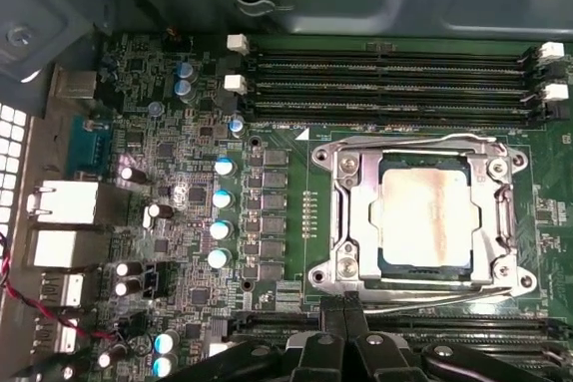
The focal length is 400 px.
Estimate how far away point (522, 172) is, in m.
0.19
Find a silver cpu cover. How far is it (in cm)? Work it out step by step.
Position in the image: (351, 205)
Endpoints: (331, 224), (514, 218)
Span in the image = sqrt((514 - 331)^2 + (224 - 218)^2) = 183 px
Real span ≈ 8.3 cm
Distance = focal length * real span / span in the image = 400 * 8.3 / 183 = 18.1 cm
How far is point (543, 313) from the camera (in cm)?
17.6
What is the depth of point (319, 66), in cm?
19.7
